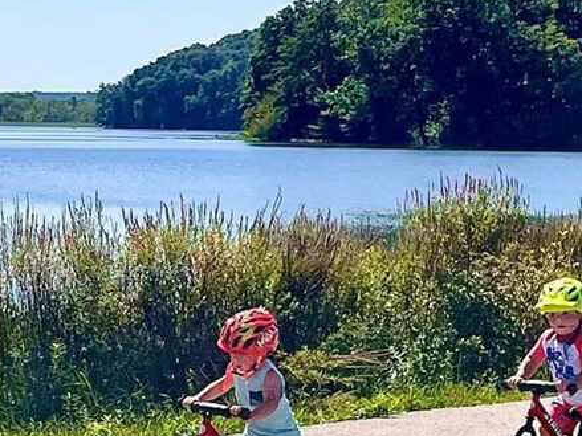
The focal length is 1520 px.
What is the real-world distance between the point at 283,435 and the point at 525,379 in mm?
1517

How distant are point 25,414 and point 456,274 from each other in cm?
506

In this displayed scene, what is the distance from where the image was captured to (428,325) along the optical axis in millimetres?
15649

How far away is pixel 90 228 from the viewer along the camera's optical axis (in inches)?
616

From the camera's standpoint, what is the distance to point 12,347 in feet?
47.1

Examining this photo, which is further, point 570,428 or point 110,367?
point 110,367

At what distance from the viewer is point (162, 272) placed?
15.0 meters

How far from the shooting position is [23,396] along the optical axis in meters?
13.7

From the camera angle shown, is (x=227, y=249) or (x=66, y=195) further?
(x=66, y=195)

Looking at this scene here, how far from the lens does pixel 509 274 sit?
628 inches

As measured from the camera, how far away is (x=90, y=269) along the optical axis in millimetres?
14874

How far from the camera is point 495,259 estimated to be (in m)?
16.4

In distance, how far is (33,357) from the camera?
1423 centimetres

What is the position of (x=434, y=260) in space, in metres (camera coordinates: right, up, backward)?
(1.58, -0.47, -16.71)

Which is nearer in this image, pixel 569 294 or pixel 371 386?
pixel 569 294

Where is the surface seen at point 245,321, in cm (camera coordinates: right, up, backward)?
(-23, -52, -767)

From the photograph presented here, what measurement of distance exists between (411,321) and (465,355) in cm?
79

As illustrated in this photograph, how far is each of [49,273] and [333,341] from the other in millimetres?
2959

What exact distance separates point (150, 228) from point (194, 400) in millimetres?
8200

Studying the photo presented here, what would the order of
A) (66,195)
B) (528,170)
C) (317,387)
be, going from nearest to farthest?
1. (317,387)
2. (66,195)
3. (528,170)

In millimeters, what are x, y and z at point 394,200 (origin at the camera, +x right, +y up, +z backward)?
(2927, 486, -42964)

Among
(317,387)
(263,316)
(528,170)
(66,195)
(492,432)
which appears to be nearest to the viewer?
(263,316)

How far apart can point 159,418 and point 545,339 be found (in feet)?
15.9
